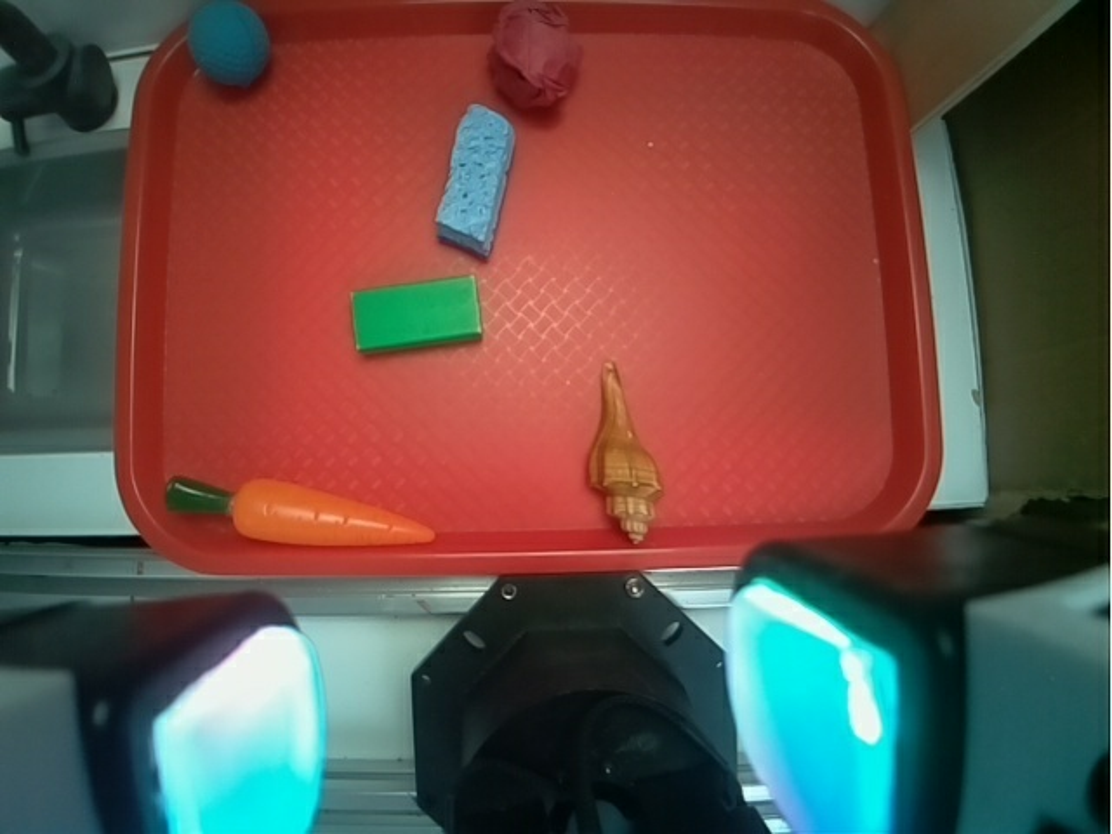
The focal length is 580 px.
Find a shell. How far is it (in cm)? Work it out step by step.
Pixel: (621, 461)
Opposite edges: (588, 467), (644, 444)
Size in pixels = sqrt((644 - 588)**2 + (467 - 444)**2) = 61 px
Physical size ~ 2.8 cm
Depth = focal length * physical size / size in pixels = 580 * 2.8 / 61 = 26.6 cm
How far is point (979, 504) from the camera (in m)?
0.295
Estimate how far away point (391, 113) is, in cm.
29.3
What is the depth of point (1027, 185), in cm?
26.1
